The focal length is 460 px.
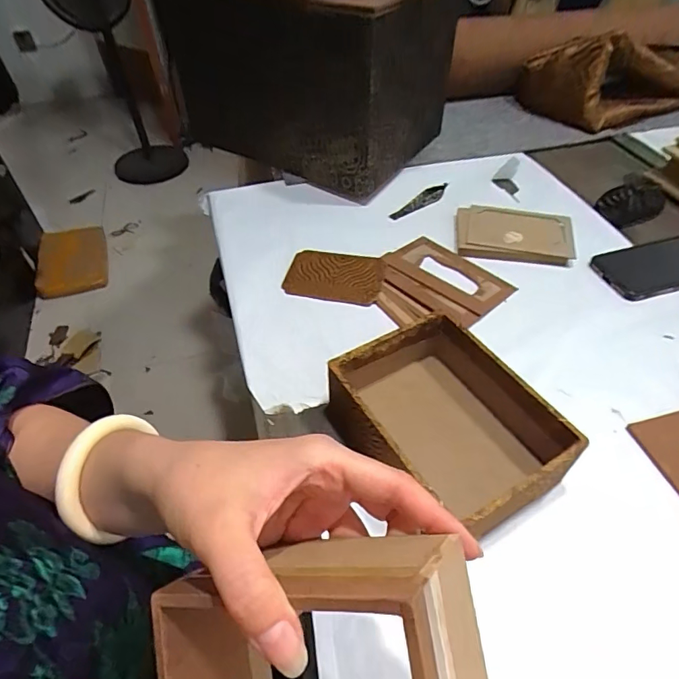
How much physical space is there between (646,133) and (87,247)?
1761 millimetres

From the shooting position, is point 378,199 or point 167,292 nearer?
point 378,199

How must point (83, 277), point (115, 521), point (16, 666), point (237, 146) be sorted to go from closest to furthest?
1. point (16, 666)
2. point (115, 521)
3. point (237, 146)
4. point (83, 277)

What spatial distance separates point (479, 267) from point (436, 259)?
58mm

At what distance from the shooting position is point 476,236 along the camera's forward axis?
0.637 meters

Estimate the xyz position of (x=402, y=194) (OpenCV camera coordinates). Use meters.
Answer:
(0.098, -0.225, 0.718)

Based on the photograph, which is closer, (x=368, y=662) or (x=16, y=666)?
(x=16, y=666)

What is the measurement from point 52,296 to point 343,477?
66.61 inches

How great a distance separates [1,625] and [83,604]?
47 mm

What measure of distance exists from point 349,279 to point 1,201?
1.185m

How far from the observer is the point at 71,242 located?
1742 mm

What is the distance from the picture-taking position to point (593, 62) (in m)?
0.833

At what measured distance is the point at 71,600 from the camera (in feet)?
0.785

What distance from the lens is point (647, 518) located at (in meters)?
0.398

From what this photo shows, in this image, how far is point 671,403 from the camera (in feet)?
1.533

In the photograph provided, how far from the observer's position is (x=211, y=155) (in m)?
2.041

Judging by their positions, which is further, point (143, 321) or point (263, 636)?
point (143, 321)

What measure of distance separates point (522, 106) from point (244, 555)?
942mm

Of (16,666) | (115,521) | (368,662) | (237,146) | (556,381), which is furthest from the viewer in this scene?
(237,146)

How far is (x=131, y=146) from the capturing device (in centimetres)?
230.0

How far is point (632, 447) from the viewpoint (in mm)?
441

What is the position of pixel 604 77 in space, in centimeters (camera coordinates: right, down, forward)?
(49.1, -48.6, 86.0)

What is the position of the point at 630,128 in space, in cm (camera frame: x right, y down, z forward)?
(55.1, -39.8, 87.7)
